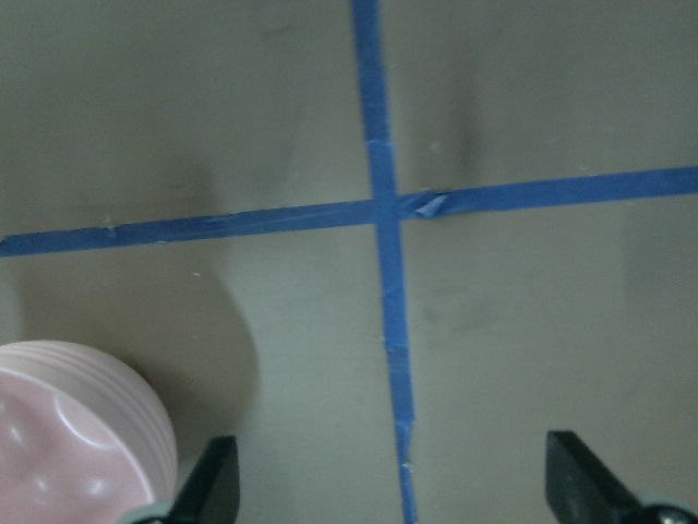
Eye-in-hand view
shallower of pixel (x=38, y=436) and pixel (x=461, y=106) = pixel (x=461, y=106)
